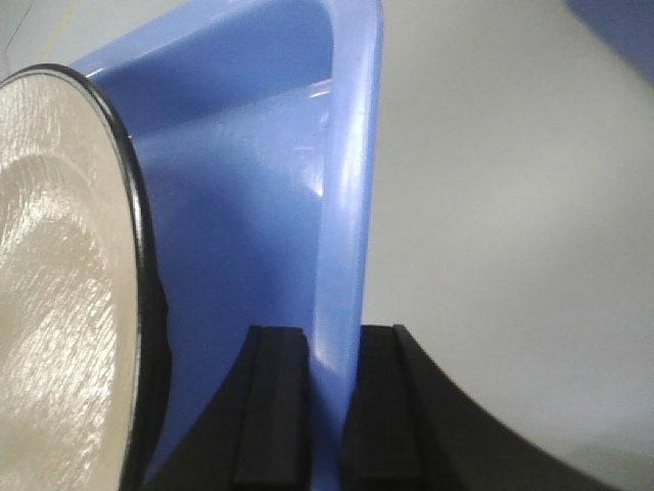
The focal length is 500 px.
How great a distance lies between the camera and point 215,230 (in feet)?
0.612

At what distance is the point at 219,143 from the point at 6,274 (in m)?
0.110

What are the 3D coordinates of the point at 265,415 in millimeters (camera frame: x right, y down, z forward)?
(-10, 29, 80)

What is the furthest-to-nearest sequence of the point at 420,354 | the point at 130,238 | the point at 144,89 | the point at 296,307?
the point at 144,89 > the point at 296,307 > the point at 130,238 > the point at 420,354

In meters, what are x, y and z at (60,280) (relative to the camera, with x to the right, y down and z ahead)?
(-0.098, 0.019, 0.187)

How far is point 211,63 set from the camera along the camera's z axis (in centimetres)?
17.3

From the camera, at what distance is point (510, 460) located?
2.49 inches

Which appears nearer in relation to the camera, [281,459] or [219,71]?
[281,459]

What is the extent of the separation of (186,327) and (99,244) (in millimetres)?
42

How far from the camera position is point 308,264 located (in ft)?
0.508

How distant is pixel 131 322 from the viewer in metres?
0.113

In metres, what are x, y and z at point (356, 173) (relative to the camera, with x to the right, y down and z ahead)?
(0.007, -0.013, 0.118)

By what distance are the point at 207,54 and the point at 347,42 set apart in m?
0.062

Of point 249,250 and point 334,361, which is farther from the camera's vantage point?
point 249,250

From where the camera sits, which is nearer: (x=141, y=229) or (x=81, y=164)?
(x=141, y=229)

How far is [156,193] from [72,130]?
52 millimetres

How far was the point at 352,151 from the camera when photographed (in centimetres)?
11.9

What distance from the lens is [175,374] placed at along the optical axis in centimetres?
17.4

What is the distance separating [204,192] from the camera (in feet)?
0.632

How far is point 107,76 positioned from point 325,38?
0.097 meters

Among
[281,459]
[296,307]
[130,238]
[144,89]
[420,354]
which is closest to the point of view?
[281,459]

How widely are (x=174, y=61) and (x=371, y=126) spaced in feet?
0.304

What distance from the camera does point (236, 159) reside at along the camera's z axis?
18.2cm
